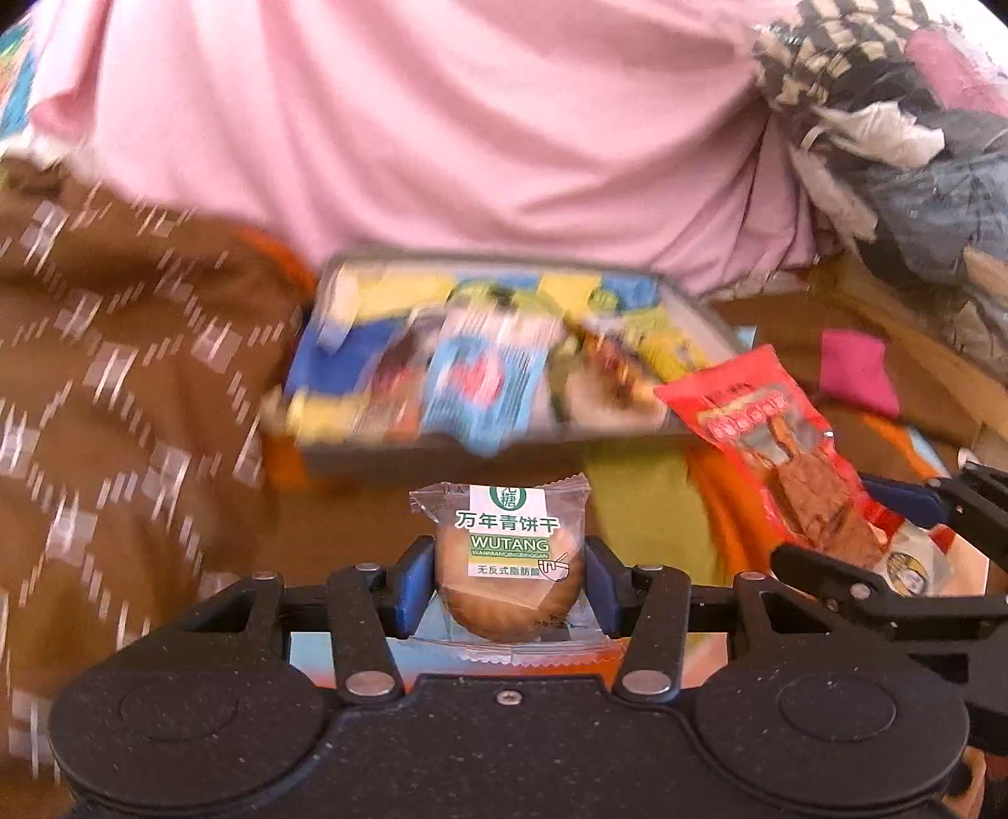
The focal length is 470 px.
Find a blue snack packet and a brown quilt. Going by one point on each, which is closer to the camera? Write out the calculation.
Blue snack packet: at (481, 385), depth ≈ 25.8 cm
Brown quilt: at (148, 328), depth ≈ 20.8 cm
Comparison: 20.8 < 25.8
Answer: brown quilt
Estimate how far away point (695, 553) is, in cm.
25.7
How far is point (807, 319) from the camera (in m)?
0.365
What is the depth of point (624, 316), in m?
0.444
